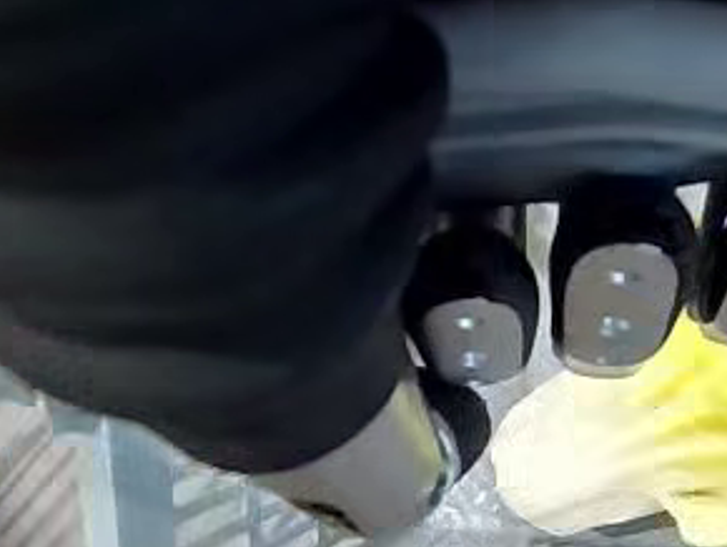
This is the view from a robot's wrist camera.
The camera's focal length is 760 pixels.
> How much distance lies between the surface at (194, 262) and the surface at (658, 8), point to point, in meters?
0.045 meters
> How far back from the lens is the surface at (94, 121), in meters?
0.052 meters
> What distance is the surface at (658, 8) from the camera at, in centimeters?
6.7 centimeters
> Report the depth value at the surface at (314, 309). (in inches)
2.6 inches
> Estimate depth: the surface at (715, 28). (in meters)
0.066 meters
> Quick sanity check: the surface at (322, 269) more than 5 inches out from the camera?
no
